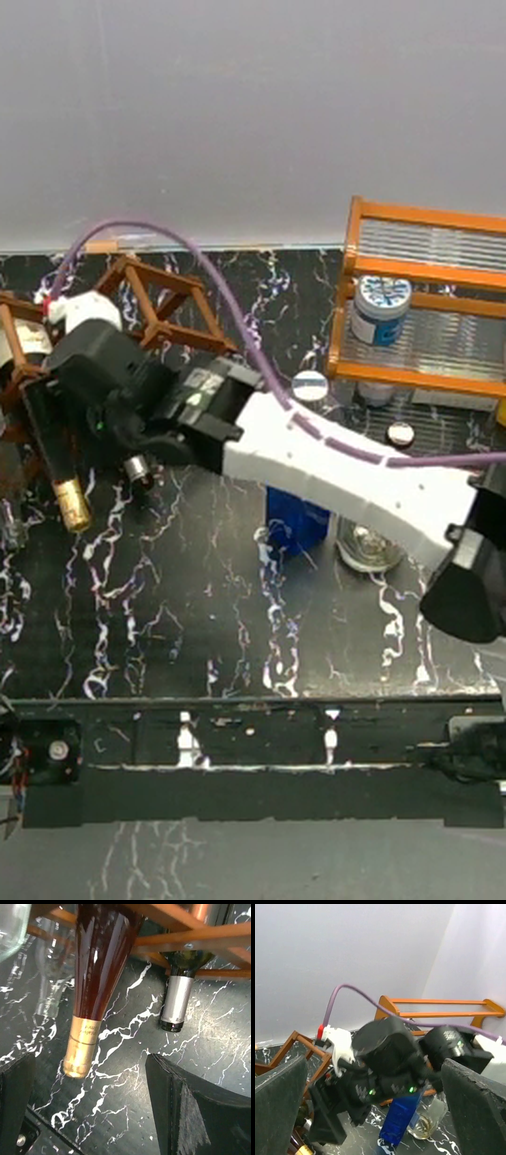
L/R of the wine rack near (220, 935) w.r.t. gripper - right
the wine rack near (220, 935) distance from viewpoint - 6.1 in
